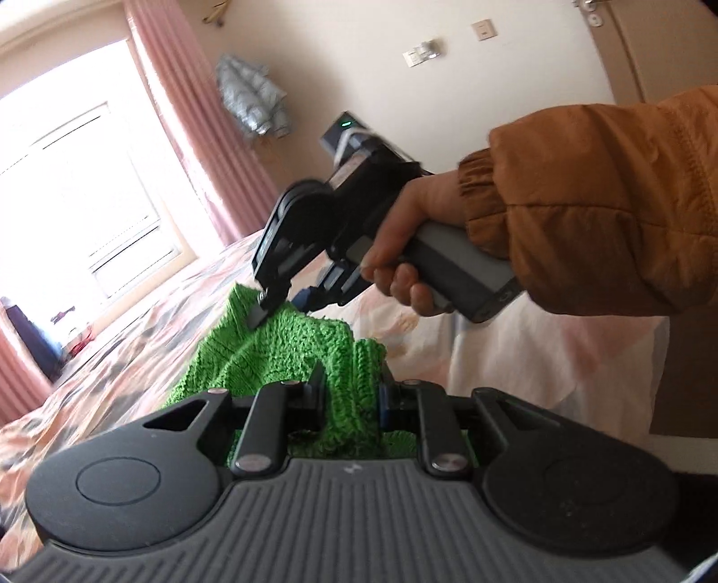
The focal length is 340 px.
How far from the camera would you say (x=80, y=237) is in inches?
80.31

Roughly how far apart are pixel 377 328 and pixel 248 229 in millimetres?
1884

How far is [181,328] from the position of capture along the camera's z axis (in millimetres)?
804

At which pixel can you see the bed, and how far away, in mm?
[135, 341], 909 mm

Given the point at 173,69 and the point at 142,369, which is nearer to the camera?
the point at 142,369

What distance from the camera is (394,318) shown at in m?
0.385

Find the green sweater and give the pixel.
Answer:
(287, 354)

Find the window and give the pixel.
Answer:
(76,202)

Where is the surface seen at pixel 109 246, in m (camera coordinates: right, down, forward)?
(-2.016, -0.317, 2.221)

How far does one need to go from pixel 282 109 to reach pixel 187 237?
1.362 metres

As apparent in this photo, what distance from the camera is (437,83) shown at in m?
1.419

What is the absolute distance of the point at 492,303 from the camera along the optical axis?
17.6cm

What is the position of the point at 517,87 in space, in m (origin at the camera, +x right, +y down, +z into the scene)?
(0.757, -0.905, 1.186)

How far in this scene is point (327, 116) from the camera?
195.1 cm

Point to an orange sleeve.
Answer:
(597, 202)

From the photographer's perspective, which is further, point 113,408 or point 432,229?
point 113,408

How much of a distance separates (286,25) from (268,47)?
0.242 metres

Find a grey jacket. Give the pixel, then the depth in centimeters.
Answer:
[254,101], 172.9 centimeters

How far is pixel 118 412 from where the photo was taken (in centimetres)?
53.5

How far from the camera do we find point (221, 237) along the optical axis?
2.087 m

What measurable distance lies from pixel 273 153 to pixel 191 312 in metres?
1.672

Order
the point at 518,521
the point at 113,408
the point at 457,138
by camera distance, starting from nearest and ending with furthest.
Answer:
the point at 518,521, the point at 113,408, the point at 457,138
